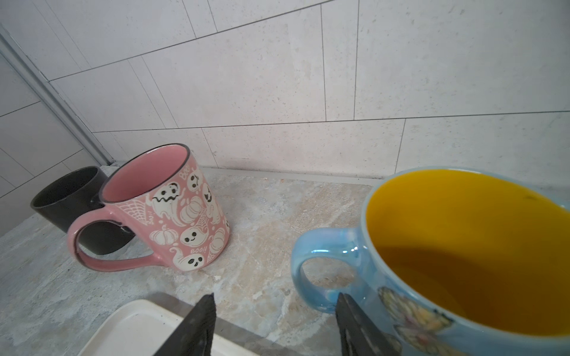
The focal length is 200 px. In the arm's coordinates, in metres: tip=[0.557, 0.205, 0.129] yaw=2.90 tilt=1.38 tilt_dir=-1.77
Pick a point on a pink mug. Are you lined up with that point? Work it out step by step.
Pink mug: at (185, 215)
Spot straight below the gripper: below the picture
Gap right in the picture ≈ -0.096 m
Gap up in the picture ≈ 0.094 m
Picture right, in the arm's axes = (cos(yaw), sin(yaw)) = (cos(2.90), sin(2.90)) = (-0.971, 0.239)
Picture up, in the arm's axes = (-sin(yaw), cos(yaw)) = (-0.239, -0.971)
Move = gap right * picture right + gap up * picture up = -0.096 * (-0.971, 0.239) + 0.094 * (-0.239, -0.971) = (0.071, -0.114) m
Target = tip + move = (0.557, 0.205) + (0.071, -0.114) = (0.628, 0.091) m
Length of the move = sqrt(0.071^2 + (-0.114)^2) = 0.134 m
Lined up (within 0.02 m)? 0.134 >= 0.02, so no
